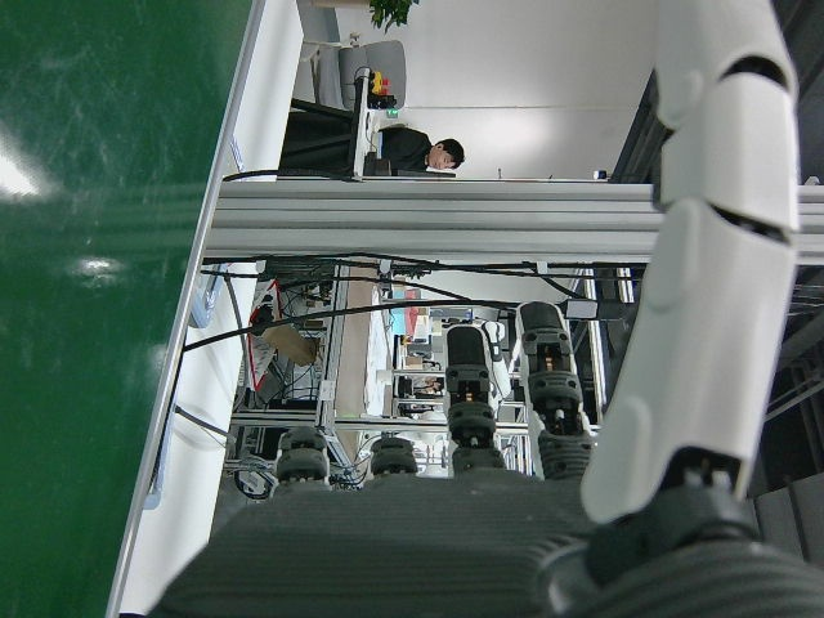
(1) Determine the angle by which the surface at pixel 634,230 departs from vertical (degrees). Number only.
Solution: 1
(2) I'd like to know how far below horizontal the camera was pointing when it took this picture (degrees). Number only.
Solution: 1
